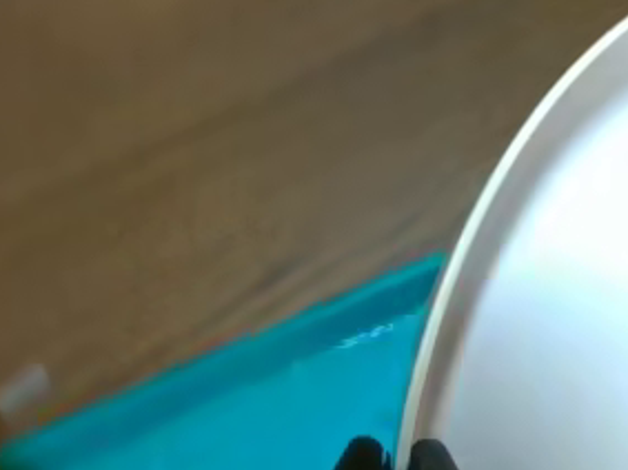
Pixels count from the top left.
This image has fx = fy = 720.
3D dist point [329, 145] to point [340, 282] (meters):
0.072
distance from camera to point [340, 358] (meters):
0.320
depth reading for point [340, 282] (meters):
0.335
